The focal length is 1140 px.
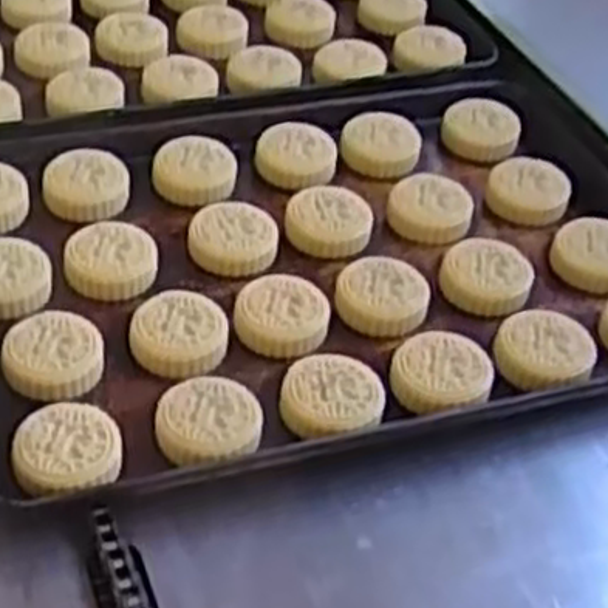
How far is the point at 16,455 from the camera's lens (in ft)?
2.392

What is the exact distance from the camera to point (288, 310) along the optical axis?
0.854 meters

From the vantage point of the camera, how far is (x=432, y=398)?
80.8 cm

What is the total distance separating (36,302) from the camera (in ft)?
2.793

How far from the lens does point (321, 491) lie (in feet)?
2.567

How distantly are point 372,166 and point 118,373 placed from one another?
33.9 cm

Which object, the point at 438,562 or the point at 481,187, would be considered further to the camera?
the point at 481,187

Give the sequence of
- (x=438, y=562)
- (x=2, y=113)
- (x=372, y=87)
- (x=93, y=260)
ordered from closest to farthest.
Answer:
(x=438, y=562) < (x=93, y=260) < (x=2, y=113) < (x=372, y=87)

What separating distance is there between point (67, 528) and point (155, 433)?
3.44 inches

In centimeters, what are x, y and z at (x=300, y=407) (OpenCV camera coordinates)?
(-0.2, 7.2, 78.9)

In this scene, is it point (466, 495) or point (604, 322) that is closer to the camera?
point (466, 495)

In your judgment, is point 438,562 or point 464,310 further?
point 464,310

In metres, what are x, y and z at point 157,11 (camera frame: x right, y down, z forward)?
(-0.152, -0.300, 1.189)

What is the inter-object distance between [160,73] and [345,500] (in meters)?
0.492

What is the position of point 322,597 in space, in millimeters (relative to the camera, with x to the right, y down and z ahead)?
(12, 186, 719)

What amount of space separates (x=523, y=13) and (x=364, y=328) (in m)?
0.534

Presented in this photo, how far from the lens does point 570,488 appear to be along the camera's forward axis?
0.815 metres

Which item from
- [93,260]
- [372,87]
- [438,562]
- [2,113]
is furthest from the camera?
[372,87]

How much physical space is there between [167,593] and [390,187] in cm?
43.8

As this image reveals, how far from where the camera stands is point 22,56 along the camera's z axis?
1086 mm

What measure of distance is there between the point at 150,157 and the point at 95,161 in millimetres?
51

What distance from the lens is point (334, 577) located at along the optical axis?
732 mm

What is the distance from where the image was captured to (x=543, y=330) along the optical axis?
865 millimetres
